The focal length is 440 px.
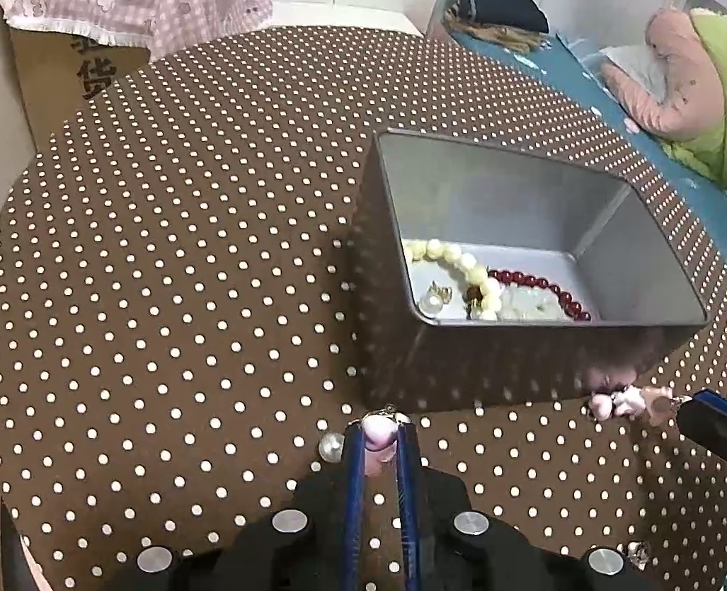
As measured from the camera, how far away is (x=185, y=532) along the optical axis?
0.430 feet

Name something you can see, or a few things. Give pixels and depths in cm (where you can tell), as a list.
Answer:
- loose pearl bead [330,446]
- pink charm [380,429]: 12.3 cm
- red bead bracelet [567,300]
- open grey metal box [524,364]: 15.1 cm
- cream bead bracelet [471,272]

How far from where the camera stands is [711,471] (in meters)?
0.18

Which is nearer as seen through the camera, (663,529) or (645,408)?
(663,529)

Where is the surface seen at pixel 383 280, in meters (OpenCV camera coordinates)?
(0.007, -0.005, 0.152)

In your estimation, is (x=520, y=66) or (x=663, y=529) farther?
(x=520, y=66)

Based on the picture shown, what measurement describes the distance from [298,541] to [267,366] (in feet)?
0.36

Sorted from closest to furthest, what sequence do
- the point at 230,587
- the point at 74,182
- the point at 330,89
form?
the point at 230,587
the point at 74,182
the point at 330,89

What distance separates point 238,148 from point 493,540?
0.836ft

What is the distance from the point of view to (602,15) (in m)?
1.42

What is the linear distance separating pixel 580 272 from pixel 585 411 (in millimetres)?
93

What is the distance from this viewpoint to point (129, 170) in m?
0.23

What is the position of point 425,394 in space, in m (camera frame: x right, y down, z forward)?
(0.023, 0.037, 0.161)

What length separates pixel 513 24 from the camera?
1258 millimetres

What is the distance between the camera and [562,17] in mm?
1453

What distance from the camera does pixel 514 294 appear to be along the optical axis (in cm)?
21.4

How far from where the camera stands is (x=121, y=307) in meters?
0.18

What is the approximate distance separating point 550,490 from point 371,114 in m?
0.27
